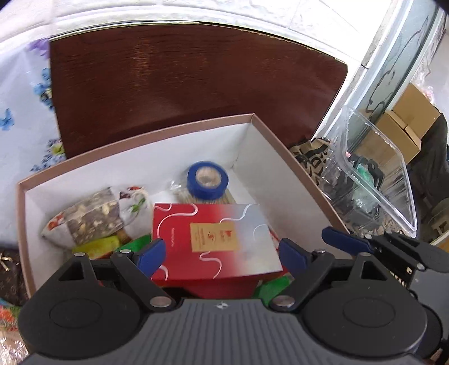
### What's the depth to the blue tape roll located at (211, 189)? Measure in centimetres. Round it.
27 cm

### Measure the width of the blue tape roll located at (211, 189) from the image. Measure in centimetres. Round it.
5 cm

